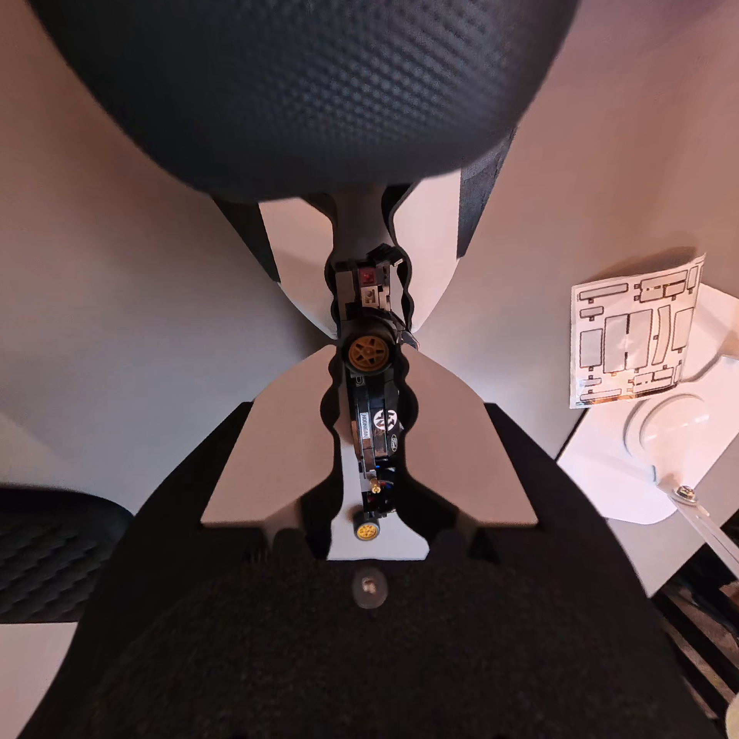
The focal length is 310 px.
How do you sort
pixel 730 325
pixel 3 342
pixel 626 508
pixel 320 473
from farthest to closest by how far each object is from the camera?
1. pixel 626 508
2. pixel 730 325
3. pixel 3 342
4. pixel 320 473

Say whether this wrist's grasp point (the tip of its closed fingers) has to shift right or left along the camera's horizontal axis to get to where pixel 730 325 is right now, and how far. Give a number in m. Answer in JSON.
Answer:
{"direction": "right", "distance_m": 0.299}

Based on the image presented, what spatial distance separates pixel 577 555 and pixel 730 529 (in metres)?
2.087

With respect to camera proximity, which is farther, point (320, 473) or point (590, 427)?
point (590, 427)

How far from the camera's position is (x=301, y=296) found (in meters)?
0.150

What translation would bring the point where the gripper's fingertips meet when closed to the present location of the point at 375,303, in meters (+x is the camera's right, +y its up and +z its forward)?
(0.003, 0.024, 0.007)

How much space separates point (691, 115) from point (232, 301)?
323 millimetres

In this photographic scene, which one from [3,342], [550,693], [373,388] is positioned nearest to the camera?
[550,693]

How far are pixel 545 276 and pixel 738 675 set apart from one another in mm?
1959

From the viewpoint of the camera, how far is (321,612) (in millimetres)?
47

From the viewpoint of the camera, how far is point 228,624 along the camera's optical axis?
1.79 inches

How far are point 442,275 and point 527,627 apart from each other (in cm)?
12.9

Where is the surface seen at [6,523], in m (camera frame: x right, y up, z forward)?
(-0.261, -0.111, 0.223)

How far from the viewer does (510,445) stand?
80 millimetres

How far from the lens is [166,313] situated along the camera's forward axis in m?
0.206

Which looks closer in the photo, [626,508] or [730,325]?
[730,325]

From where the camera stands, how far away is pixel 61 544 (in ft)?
0.771

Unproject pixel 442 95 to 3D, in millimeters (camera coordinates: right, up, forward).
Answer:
(6, 24, 27)

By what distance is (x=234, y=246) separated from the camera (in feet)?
0.645

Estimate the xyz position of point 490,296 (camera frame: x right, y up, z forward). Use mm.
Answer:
(89, 54, 228)

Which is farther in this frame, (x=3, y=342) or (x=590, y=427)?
(x=590, y=427)

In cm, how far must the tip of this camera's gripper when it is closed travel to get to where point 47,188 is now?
20.7

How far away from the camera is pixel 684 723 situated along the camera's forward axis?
0.040m

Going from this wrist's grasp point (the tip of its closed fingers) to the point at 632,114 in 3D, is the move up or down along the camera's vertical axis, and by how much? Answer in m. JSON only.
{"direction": "up", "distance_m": 0.154}

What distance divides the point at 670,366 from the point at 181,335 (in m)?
0.374

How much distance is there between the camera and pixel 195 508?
65mm

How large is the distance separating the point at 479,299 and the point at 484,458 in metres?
0.177
